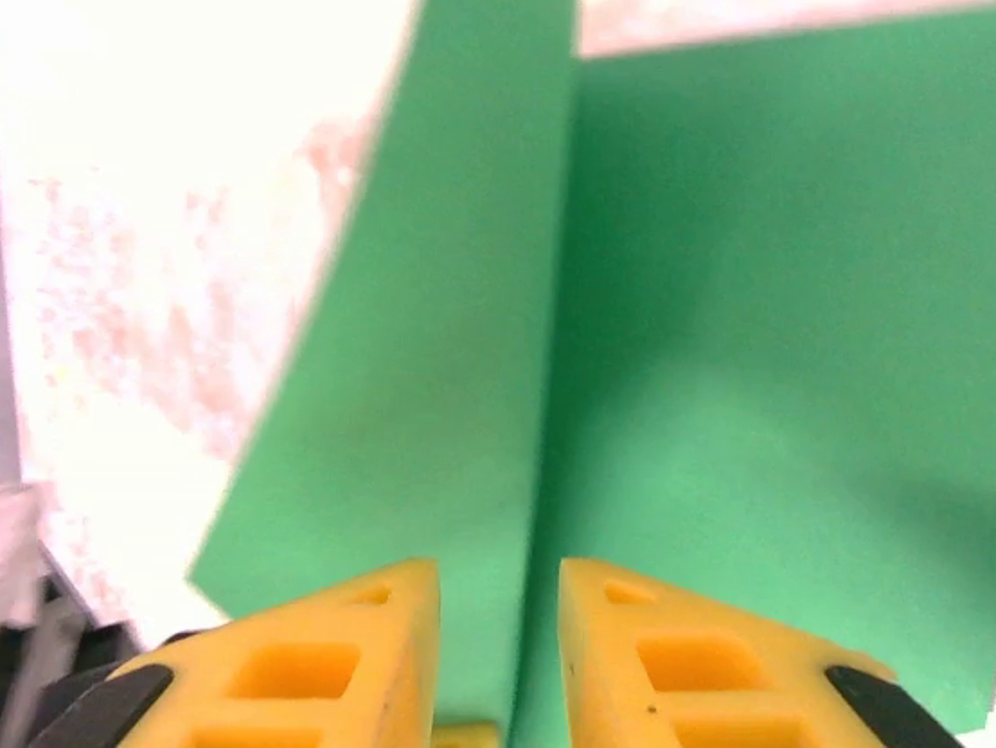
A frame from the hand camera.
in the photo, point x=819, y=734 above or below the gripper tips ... below
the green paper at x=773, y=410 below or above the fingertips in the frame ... above
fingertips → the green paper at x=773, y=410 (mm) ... 54
